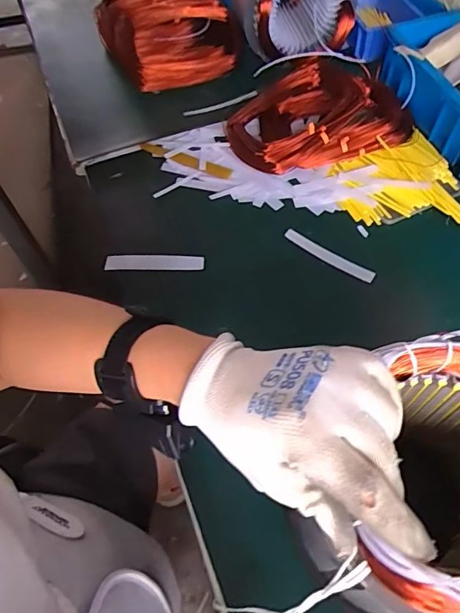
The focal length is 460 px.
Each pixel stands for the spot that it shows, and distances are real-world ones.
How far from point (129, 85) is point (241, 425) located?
1.910 ft

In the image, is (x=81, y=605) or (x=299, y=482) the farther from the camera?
(x=81, y=605)

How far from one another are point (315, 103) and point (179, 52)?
23.0 cm

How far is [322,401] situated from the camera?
23.2 centimetres

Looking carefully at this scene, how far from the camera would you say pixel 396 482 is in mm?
232

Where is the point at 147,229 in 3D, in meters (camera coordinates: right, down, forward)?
(-0.101, -0.096, 0.572)

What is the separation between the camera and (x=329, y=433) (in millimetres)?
224

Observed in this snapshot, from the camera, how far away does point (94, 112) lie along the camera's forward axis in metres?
0.627

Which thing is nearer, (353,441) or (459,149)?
(353,441)

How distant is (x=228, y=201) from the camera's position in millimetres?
558

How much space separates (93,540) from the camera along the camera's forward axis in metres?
0.494

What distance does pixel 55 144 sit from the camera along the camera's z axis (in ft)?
5.039

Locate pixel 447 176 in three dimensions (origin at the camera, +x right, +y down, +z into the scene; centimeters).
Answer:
(27.3, -16.2, 56.3)

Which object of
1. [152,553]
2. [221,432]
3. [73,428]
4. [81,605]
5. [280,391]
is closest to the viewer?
[280,391]

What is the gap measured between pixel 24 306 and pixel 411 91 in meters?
0.525

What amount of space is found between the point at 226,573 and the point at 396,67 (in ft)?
2.087

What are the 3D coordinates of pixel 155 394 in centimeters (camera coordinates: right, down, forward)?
(-4.9, 5.8, 31.1)

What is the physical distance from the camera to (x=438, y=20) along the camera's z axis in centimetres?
59.6

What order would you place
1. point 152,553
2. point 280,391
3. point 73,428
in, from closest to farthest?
point 280,391, point 152,553, point 73,428

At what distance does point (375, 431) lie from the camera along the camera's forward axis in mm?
233

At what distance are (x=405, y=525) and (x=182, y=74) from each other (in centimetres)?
62.2

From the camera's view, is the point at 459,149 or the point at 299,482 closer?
the point at 299,482

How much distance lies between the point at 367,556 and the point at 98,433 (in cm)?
45.3
